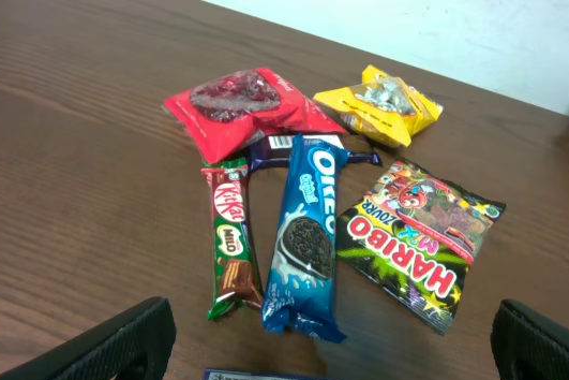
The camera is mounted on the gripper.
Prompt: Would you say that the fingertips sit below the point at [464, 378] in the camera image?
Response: No.

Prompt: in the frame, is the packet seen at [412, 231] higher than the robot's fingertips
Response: Yes.

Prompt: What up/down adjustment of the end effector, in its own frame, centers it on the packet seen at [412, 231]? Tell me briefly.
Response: Move the gripper 8.6 centimetres down.

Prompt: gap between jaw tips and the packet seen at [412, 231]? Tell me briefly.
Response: The fingertips are 21.2 centimetres from the packet seen at [412, 231].

